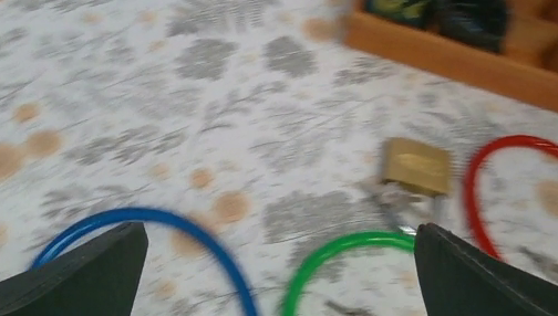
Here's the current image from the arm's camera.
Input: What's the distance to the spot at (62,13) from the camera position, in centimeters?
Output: 51.0 centimeters
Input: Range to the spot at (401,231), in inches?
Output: 17.2 inches
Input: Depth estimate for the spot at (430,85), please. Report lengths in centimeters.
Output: 54.0 centimeters
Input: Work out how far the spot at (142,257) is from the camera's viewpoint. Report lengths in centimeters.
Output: 14.9 centimeters
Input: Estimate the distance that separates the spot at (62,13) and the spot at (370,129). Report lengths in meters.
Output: 0.348 meters
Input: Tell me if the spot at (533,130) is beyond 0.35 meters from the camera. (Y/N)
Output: Y
